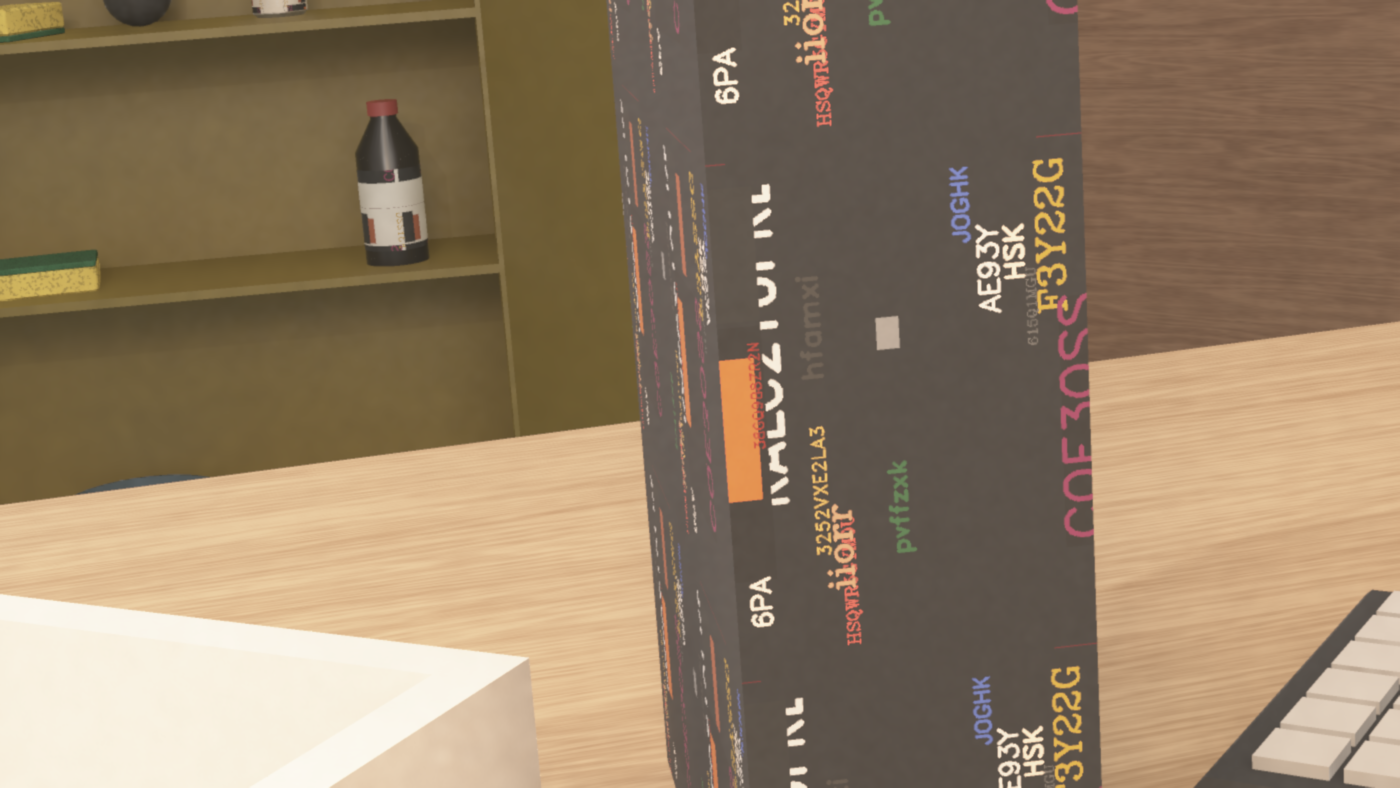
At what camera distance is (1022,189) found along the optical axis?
34.1 cm

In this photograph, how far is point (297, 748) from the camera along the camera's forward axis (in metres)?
0.40

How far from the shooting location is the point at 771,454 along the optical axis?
1.132 ft

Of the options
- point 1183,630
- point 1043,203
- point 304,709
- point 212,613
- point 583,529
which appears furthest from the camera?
point 583,529

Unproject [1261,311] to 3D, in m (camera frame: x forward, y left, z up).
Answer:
(2.809, -0.708, 0.104)

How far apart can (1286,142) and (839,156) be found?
8.254ft

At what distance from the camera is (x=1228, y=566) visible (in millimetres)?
633

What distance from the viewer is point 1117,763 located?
505mm

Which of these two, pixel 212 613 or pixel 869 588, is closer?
pixel 869 588

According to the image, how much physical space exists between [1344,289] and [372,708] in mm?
2503

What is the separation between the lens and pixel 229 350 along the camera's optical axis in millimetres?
2321

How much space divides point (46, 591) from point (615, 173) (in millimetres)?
1252

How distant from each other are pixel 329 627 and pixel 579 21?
133.7 centimetres

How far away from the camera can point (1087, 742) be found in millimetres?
363

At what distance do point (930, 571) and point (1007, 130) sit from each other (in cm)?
7.0

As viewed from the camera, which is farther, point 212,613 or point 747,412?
point 212,613

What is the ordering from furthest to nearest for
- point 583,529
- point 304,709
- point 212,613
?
point 583,529, point 212,613, point 304,709

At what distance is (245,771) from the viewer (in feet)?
1.32

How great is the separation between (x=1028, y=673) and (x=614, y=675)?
0.782 feet

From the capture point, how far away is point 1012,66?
0.34 metres

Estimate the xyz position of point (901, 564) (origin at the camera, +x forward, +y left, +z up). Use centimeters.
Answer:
(35.2, -3.2, -2.7)

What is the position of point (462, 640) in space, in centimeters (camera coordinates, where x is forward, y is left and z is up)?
(61.8, 6.6, -6.8)

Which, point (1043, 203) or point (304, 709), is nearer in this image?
point (1043, 203)
